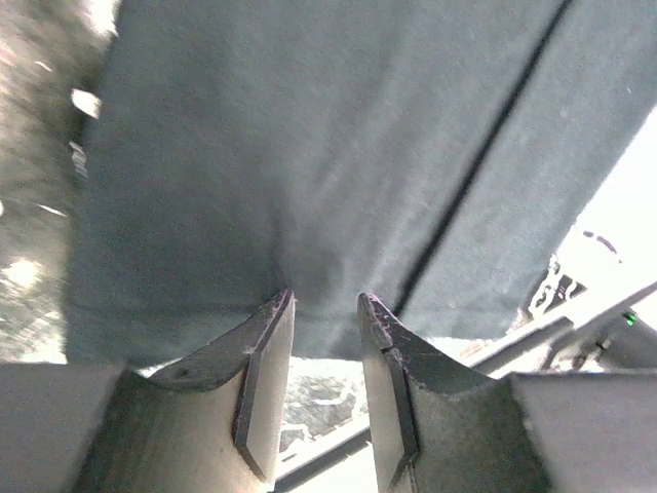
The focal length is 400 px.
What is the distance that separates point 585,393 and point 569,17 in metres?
0.186

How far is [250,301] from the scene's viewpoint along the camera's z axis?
0.149m

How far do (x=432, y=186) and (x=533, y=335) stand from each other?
225 mm

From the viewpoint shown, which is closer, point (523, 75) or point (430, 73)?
point (430, 73)

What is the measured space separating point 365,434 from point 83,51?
25.6 centimetres

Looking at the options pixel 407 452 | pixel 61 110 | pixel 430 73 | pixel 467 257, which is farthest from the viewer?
pixel 467 257

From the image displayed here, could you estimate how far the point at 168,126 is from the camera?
0.352 feet

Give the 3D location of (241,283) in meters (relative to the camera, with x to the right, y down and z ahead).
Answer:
(-0.032, 0.012, 0.145)

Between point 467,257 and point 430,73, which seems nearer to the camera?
point 430,73

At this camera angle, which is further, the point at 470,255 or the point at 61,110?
the point at 470,255

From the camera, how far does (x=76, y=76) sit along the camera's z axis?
92mm

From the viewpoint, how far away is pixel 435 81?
0.145 m

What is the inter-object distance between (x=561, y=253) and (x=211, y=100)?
255mm

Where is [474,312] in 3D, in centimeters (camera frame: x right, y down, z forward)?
(8.7, 3.8, 24.0)

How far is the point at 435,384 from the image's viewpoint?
0.215 feet

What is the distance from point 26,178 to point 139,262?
0.036m

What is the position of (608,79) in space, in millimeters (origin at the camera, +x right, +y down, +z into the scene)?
(139, -85, 198)

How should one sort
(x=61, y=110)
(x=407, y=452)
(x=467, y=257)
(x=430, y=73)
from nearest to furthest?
1. (x=407, y=452)
2. (x=61, y=110)
3. (x=430, y=73)
4. (x=467, y=257)

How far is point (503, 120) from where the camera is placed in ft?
0.572

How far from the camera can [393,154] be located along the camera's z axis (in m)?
0.152

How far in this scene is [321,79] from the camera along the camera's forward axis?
123 millimetres

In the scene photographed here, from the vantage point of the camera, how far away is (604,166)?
0.233 m

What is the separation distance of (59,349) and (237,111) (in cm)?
9.2
